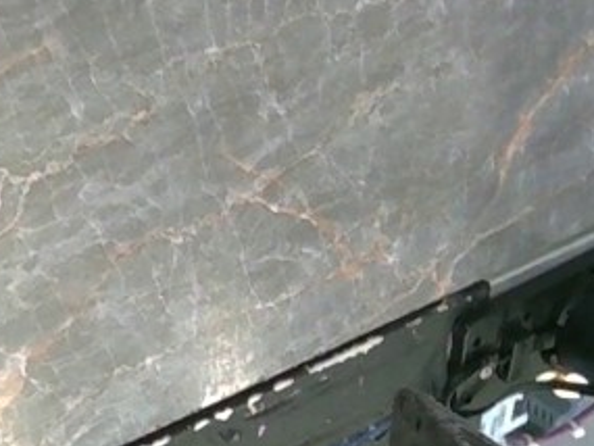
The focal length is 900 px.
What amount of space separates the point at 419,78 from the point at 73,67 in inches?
6.41

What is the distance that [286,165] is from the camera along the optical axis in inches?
14.39

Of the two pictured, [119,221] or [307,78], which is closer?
[119,221]

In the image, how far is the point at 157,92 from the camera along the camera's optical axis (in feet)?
1.028

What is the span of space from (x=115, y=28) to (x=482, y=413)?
34.3 cm

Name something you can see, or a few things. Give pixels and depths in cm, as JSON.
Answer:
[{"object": "counter", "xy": [126, 392], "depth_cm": 35.9}]

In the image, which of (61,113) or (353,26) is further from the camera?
(353,26)

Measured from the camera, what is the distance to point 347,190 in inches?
15.53

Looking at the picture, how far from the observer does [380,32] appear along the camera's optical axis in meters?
0.370

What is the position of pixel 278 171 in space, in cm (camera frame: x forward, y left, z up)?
(36.5, 0.9, 2.0)

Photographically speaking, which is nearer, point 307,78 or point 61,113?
point 61,113

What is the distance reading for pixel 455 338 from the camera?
0.489m

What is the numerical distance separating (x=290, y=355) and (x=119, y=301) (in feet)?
0.341

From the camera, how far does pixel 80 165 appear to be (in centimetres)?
30.5

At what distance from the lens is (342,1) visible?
0.351m

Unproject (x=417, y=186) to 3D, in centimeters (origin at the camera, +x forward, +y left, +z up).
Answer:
(42.4, -5.4, 1.6)

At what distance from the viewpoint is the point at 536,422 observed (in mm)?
589

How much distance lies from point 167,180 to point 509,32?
181 millimetres
